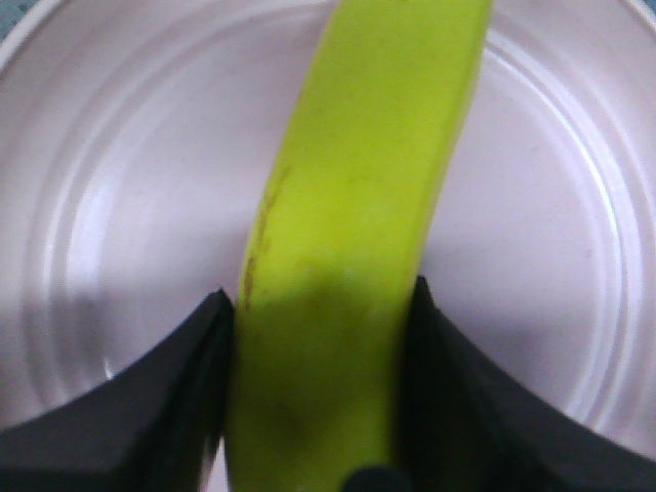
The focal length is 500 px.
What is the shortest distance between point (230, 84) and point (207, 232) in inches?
1.54

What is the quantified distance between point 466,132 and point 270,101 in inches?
2.15

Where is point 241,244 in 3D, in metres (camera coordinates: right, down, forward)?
(-0.023, 0.006, 0.135)

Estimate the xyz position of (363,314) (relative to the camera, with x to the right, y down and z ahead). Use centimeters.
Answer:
(0.7, 1.7, 9.6)

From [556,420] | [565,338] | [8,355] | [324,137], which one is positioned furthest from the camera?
[565,338]

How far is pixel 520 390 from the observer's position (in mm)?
82

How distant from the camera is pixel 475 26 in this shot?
0.107 m

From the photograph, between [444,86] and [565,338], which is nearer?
[444,86]

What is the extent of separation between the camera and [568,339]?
142mm

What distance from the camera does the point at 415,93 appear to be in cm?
9.9

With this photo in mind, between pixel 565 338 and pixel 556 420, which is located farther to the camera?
pixel 565 338

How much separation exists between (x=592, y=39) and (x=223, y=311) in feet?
0.369

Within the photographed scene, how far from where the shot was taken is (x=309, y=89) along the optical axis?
0.104 meters

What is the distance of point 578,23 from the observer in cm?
12.7

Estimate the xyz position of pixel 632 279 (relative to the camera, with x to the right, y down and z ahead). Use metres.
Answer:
(0.084, 0.016, 0.140)

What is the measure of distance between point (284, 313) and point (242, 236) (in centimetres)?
4.4

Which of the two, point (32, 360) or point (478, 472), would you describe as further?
point (32, 360)

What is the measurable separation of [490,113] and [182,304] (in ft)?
0.322

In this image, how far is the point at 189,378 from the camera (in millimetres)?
85

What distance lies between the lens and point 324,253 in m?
0.095

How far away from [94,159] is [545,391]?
0.136 metres

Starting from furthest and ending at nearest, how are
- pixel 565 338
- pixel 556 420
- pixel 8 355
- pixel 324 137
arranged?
pixel 565 338
pixel 8 355
pixel 324 137
pixel 556 420

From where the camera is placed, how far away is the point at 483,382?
0.269 feet
